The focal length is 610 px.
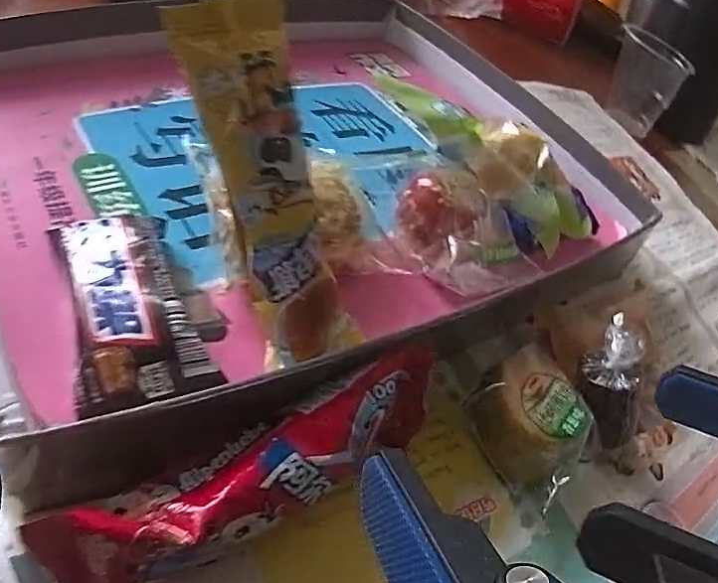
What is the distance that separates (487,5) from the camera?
1.639 ft

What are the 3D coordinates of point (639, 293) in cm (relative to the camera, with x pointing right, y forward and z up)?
(12.6, 25.3, -0.1)

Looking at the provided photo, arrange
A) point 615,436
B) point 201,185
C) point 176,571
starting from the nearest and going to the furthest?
point 176,571
point 615,436
point 201,185

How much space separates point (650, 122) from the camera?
1.504ft

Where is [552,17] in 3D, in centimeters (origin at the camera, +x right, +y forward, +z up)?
(20.3, 53.8, 25.8)

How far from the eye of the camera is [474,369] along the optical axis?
0.226 metres

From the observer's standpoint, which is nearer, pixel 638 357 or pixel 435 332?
pixel 435 332

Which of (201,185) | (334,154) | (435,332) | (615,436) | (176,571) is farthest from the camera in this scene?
(334,154)

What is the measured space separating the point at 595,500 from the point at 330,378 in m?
0.117

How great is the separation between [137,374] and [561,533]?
0.147 meters

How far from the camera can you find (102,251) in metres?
0.171

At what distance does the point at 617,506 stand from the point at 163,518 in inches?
4.10

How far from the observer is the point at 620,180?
0.297 meters

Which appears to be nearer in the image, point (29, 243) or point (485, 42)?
point (29, 243)

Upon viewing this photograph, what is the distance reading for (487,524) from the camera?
0.600 ft

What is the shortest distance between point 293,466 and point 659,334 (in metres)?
0.220

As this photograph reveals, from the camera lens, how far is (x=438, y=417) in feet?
0.670

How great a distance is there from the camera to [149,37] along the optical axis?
0.959 ft

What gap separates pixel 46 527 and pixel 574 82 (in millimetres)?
519

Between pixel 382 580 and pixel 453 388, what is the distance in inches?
3.01

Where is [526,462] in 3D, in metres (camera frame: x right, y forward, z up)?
(0.055, 0.185, -0.052)

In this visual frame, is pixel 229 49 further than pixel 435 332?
No

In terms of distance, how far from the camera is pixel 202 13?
0.148m
